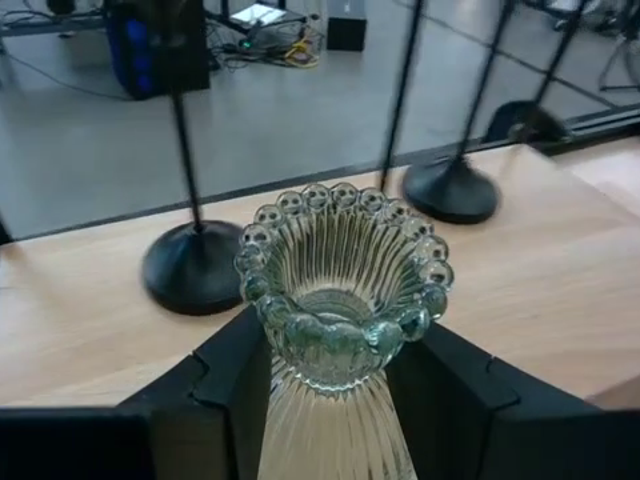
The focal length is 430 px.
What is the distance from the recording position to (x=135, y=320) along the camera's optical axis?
0.21 meters

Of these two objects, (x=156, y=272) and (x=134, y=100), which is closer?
(x=156, y=272)

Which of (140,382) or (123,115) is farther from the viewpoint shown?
(123,115)

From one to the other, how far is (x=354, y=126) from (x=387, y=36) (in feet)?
4.89

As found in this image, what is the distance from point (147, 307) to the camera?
0.698 feet

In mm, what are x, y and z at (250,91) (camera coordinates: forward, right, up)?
(2474, -407, 858)

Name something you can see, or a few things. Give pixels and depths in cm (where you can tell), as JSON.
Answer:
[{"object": "narrow waist", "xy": [328, 363], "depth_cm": 8.5}, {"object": "grey-green glass candle stick holder", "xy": [342, 288]}]

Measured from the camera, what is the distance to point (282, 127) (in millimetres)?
2185

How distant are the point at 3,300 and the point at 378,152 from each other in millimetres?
1970

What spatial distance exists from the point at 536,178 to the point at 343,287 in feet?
0.99

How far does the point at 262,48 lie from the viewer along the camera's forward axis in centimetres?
289.7

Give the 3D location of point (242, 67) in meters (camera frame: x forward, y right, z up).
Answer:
(2.715, -0.498, 1.096)

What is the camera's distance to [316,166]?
1.95 metres

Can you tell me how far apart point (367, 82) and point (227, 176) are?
1302mm

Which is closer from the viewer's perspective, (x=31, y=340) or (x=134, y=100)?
(x=31, y=340)

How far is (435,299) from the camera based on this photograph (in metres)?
0.08

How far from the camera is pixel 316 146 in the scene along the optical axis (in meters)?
2.08

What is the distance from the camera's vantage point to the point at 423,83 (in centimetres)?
272.8
